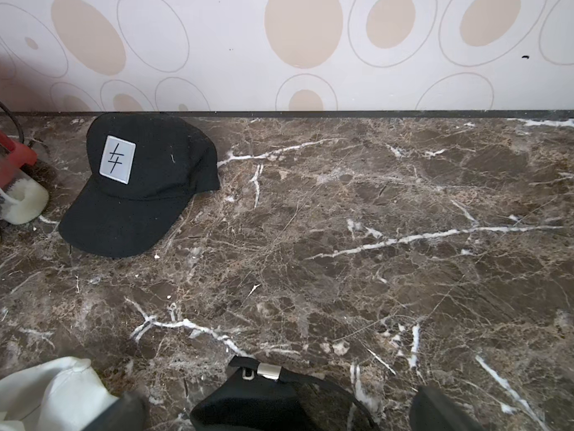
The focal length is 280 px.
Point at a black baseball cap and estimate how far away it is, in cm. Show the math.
Location: (150, 156)
Endpoints: (124, 257), (167, 115)
Span in pixels = sqrt((167 - 124)**2 + (257 - 115)**2) = 148 px
Real span ~ 18.0 cm
Depth = focal length * real span / span in pixels = 280 * 18.0 / 148 = 34.1 cm
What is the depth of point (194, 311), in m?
0.315
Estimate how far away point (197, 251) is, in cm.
35.0
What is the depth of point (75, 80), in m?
0.500
